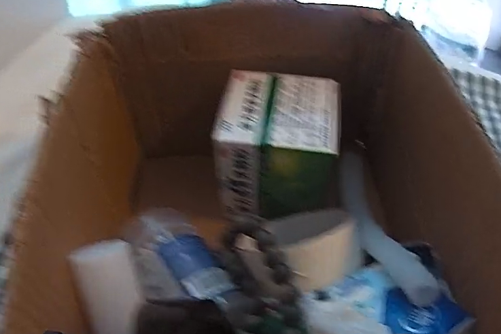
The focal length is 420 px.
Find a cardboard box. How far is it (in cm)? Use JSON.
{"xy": [276, 126], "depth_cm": 25.6}
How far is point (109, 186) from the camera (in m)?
0.271
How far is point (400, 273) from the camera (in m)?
0.214
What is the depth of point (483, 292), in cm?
18.7
